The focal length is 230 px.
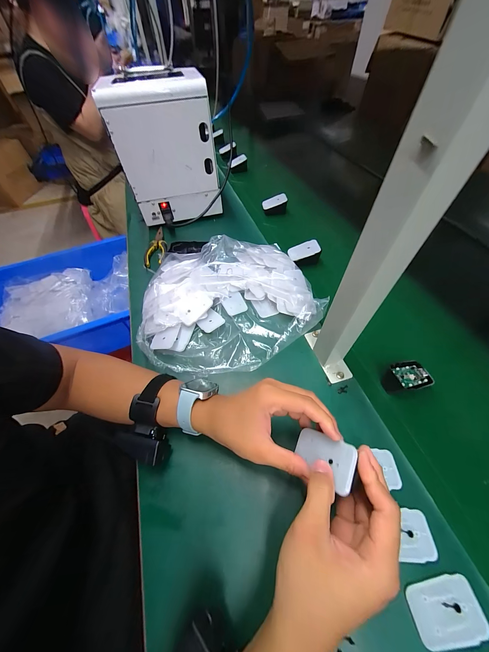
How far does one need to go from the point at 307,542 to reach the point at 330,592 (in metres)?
0.029

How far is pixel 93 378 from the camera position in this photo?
13.26 inches

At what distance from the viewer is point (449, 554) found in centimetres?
25.4

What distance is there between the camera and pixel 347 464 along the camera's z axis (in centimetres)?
21.7

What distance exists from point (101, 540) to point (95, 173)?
1394mm

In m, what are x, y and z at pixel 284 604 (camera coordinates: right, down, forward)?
(0.030, 0.206, 0.171)

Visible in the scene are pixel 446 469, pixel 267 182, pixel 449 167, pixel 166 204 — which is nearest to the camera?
pixel 449 167

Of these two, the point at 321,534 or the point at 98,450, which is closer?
the point at 321,534

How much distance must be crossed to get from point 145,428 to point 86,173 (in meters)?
1.329

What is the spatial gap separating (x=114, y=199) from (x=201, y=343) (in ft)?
3.798

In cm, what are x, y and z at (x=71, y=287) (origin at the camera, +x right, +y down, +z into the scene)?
(-57.5, -12.7, 76.7)

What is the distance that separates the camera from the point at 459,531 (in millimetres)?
268

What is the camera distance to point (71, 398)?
1.091 feet

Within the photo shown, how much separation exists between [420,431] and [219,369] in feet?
1.018

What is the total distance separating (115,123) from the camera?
452 millimetres

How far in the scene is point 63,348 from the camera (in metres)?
0.336

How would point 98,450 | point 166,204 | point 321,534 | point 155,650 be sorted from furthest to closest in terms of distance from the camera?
point 166,204, point 98,450, point 155,650, point 321,534

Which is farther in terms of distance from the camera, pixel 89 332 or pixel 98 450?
pixel 89 332

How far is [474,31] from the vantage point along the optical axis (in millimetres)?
113

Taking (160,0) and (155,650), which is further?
(160,0)

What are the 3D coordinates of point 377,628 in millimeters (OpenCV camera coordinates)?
(130, 297, 227)

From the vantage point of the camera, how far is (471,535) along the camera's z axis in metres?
0.268

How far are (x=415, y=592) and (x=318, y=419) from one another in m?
0.207
